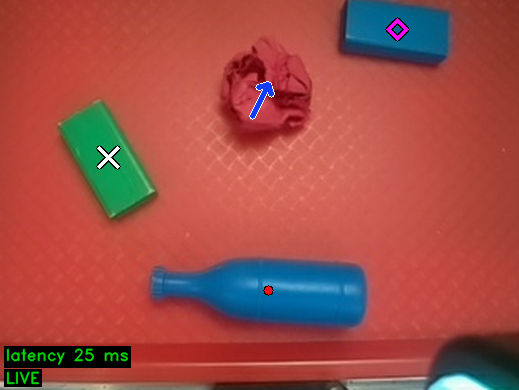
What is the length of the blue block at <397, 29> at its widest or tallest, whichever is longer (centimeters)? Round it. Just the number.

6

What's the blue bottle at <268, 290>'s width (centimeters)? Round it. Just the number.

3

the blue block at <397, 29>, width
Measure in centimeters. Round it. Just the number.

3

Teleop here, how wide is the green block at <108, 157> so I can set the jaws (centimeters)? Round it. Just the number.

3

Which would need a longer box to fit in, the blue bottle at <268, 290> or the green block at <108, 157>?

blue bottle

